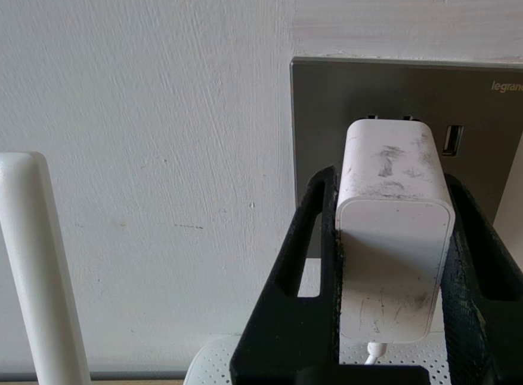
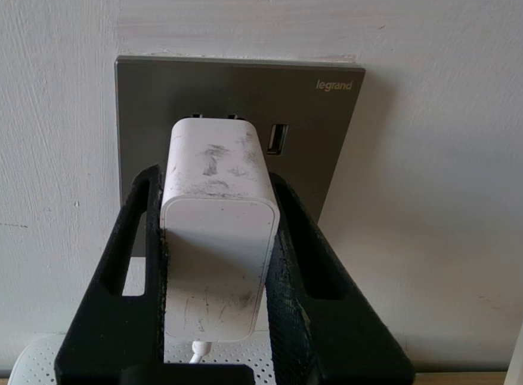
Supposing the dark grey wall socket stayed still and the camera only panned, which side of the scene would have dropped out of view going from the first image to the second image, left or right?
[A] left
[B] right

[A]

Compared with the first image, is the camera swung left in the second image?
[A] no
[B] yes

[A]

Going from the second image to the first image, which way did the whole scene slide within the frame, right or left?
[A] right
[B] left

[A]

